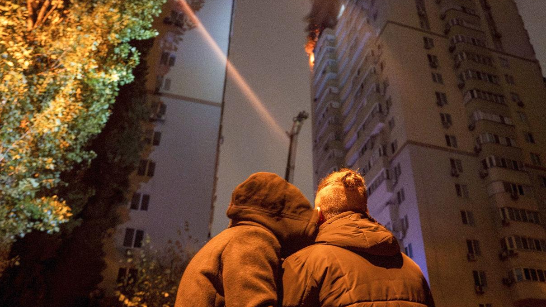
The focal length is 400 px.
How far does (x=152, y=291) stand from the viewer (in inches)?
706

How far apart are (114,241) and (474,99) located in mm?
31519

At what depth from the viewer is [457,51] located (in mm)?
38764

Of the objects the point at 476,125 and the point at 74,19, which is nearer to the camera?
the point at 74,19

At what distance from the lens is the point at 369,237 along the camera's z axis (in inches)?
95.1

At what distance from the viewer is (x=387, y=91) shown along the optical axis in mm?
37923

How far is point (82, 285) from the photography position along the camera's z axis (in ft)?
63.8

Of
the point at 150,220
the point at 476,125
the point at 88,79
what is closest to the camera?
the point at 88,79

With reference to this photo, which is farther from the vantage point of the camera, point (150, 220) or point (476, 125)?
point (476, 125)

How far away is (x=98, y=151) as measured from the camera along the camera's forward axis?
21.9m

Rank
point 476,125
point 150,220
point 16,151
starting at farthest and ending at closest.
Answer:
1. point 476,125
2. point 150,220
3. point 16,151

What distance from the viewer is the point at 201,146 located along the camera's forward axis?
28.4m

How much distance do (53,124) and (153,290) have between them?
10.3 meters

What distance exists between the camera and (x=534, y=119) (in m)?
38.7

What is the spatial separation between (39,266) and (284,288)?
1822cm

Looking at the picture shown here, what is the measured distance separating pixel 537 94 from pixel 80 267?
4422 centimetres

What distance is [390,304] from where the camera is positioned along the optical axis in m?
2.29

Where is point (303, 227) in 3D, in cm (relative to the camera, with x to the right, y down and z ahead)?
(19, 46, 249)

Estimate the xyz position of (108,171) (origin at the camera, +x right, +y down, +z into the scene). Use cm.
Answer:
(-893, 97, 2193)

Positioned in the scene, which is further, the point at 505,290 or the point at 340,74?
the point at 340,74

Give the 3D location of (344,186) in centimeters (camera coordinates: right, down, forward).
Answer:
(50, 23, 279)

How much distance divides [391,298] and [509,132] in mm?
38178

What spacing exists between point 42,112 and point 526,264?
30.8 metres
